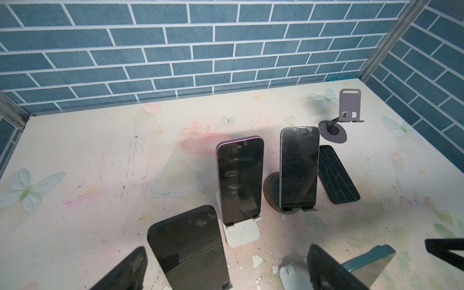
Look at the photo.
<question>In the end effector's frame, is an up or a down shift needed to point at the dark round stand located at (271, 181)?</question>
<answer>Down</answer>
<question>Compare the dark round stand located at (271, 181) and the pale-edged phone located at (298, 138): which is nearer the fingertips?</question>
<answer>The pale-edged phone</answer>
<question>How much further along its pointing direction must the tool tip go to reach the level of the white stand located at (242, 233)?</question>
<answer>0.155 m</answer>
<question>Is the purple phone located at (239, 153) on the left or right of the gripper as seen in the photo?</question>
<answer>Right</answer>
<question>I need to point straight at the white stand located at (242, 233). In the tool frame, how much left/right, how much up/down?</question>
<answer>0.030 m right, then 0.179 m down</answer>
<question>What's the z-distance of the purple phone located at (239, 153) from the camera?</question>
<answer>0.228 m</answer>
